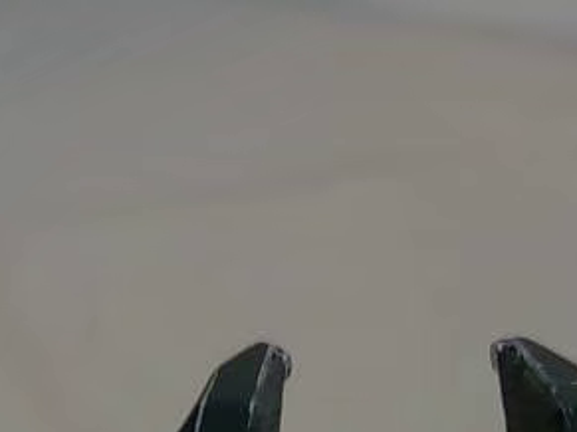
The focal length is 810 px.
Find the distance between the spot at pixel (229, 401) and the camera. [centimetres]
9cm
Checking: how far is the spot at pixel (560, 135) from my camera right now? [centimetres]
78cm
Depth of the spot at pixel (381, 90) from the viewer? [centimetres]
84cm
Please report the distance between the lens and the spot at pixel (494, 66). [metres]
0.88m
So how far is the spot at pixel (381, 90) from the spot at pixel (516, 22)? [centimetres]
21cm
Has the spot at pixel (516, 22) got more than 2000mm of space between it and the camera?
no
